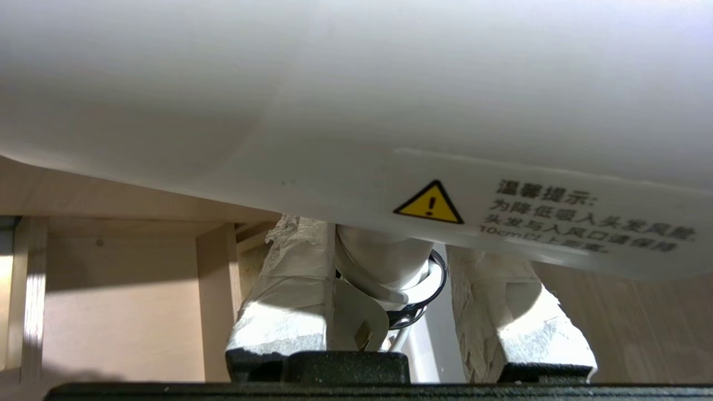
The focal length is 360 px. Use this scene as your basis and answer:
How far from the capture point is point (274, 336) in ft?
0.256

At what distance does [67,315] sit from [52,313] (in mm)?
18

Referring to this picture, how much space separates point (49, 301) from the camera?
531 mm

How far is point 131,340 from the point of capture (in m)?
0.592

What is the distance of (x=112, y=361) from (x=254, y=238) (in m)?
0.293

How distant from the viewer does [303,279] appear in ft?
0.297

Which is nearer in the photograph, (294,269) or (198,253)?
(294,269)

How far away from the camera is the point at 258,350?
0.075 metres

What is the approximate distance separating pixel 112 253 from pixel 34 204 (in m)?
0.276

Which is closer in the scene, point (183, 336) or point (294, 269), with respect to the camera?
point (294, 269)

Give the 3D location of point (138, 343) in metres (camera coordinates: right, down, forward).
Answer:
(-0.363, 0.243, 0.599)

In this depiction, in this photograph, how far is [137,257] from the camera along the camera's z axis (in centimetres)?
63.7

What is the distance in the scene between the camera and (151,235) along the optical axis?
2.143 feet

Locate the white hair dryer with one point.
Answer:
[335, 100]

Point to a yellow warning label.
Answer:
[428,204]

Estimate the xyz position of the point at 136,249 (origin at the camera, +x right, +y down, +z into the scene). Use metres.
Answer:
(-0.391, 0.091, 0.639)

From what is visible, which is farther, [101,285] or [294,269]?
[101,285]

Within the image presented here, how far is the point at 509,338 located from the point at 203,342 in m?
0.714

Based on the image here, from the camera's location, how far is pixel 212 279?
26.15 inches
